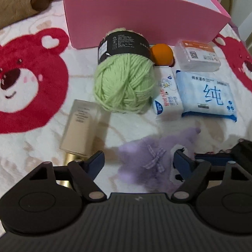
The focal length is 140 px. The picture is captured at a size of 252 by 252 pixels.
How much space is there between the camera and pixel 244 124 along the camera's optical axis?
8.92 inches

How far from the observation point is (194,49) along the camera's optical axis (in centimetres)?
22.0

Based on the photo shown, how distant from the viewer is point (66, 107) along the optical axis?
0.625 ft

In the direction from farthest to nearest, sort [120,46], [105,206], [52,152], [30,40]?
1. [30,40]
2. [52,152]
3. [120,46]
4. [105,206]

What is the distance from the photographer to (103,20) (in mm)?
167

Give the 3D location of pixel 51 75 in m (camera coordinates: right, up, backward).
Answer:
(-0.120, 0.078, -0.198)

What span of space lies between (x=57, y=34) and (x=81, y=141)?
22.0 centimetres

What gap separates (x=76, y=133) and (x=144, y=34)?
0.19 metres

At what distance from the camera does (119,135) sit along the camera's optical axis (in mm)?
192

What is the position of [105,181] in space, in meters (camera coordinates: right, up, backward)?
(-0.026, -0.069, -0.171)

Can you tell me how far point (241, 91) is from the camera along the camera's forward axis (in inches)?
9.88

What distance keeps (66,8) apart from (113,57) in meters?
0.10

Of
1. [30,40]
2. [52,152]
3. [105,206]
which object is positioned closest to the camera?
[105,206]

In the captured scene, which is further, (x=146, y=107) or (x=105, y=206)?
(x=146, y=107)

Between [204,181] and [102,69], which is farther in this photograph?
[102,69]

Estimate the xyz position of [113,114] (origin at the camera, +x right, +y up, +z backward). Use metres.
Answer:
(-0.017, 0.016, -0.199)

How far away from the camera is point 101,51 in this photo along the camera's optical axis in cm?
16.6

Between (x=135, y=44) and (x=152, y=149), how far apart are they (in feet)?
0.41

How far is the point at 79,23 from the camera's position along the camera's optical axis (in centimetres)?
16.2

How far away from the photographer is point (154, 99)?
19.4 cm

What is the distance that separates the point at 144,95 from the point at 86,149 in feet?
0.30

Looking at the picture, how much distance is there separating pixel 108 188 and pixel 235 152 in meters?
0.16

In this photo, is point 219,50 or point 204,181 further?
point 219,50
